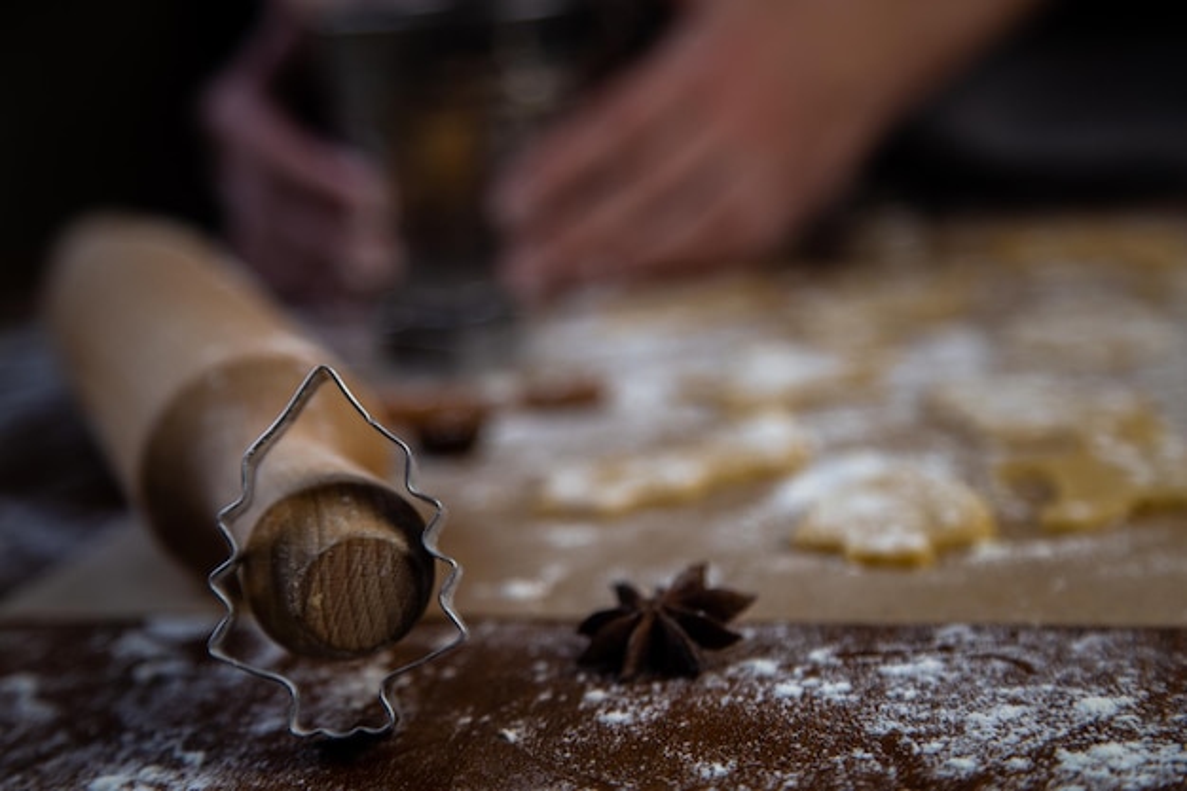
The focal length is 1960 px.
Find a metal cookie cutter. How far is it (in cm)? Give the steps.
Location: (230, 570)
Edges: (313, 368), (328, 736)
Size in pixels = sqrt((328 - 313)^2 + (736 - 368)^2) = 368 px
Real size: about 6.4 cm
Depth = focal length * real size / size in pixels = 1960 * 6.4 / 368 = 34.1 cm
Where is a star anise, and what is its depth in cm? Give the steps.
Location: (662, 626)
Edges: (581, 655), (753, 600)
Size in pixels = sqrt((753 - 581)^2 + (655 - 600)^2) = 181 px
Real size: about 3.5 cm
Depth = focal length * real size / size in pixels = 1960 * 3.5 / 181 = 37.9 cm
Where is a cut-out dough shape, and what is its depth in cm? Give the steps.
Location: (677, 469)
Edges: (539, 501), (808, 439)
Size in pixels = sqrt((808 - 539)^2 + (501 - 439)^2) = 276 px
Real size: about 6.7 cm
Depth = focal length * real size / size in pixels = 1960 * 6.7 / 276 = 47.6 cm
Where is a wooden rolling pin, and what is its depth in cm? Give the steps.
Location: (201, 418)
Edges: (76, 228), (399, 638)
Size in pixels = sqrt((399 - 76)^2 + (638 - 228)^2) = 522 px
Real size: about 10.7 cm
Depth = focal length * real size / size in pixels = 1960 * 10.7 / 522 = 40.2 cm
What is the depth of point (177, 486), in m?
0.399
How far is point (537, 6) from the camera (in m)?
0.574
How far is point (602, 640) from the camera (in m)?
0.375
